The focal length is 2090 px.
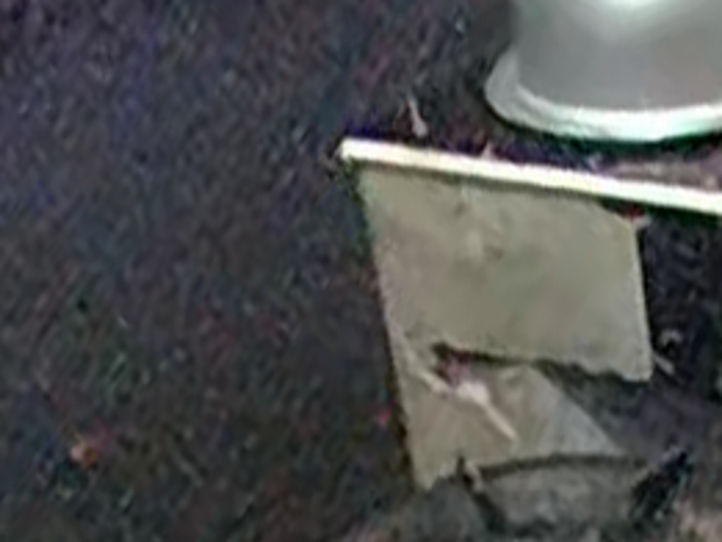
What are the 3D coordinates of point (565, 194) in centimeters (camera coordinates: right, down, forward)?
(11.2, -4.2, 114.2)

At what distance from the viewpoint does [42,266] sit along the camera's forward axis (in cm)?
130.1

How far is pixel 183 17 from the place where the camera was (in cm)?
134.4

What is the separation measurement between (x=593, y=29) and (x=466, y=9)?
0.295ft

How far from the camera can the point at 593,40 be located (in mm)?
1206

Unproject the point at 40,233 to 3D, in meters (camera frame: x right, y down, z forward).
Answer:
(-0.194, -0.022, 1.306)

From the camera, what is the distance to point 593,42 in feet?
3.961

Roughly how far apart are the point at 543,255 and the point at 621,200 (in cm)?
6.7

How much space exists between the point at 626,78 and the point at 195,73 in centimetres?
29.0

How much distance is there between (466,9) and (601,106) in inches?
4.31

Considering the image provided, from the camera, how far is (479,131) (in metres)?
1.259

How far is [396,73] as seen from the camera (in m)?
1.283

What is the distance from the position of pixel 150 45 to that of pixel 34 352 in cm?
21.1

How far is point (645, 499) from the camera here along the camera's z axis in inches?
40.49

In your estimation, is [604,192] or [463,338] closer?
[604,192]

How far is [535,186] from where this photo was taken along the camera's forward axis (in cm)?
114.4

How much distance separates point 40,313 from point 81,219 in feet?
0.218

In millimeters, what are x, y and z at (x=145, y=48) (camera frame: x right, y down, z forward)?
(-134, -139, 1343)

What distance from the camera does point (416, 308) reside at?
128.7cm
